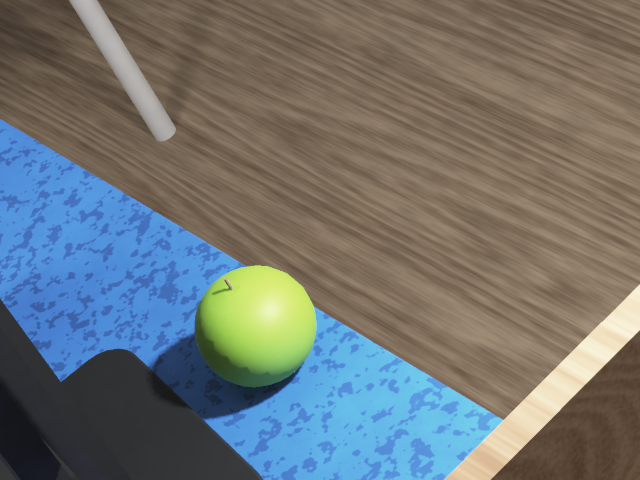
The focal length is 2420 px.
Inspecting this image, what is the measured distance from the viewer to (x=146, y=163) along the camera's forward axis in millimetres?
2927

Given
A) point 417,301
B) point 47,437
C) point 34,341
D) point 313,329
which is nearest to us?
point 47,437

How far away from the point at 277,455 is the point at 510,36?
4.488 ft

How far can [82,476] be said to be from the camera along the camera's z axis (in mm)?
1414

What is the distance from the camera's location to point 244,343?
151.7cm

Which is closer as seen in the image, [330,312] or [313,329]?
[313,329]

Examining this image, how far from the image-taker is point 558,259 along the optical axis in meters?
2.518

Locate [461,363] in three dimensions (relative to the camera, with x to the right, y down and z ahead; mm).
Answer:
(144, 126, 2469)

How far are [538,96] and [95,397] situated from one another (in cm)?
120.1

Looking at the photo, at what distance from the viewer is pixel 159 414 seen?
1573mm

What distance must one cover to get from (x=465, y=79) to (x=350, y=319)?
1.195ft

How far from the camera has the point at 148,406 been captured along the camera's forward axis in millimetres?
1583

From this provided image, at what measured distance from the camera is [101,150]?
298.4 centimetres

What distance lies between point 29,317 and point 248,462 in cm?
26.5

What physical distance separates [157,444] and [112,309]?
6.28 inches

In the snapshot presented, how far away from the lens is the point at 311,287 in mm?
2646

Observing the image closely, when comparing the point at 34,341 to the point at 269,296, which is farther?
the point at 34,341

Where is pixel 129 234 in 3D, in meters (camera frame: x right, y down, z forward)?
(-0.136, -0.004, 1.735)

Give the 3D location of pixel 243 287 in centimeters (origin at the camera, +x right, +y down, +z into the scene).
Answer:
(-4.8, 3.0, 152.8)

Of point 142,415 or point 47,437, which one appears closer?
point 47,437

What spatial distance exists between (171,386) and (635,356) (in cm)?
55.3

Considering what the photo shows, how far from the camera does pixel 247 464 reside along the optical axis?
1508 millimetres

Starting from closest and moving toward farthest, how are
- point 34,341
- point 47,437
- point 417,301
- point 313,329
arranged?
point 47,437
point 313,329
point 34,341
point 417,301
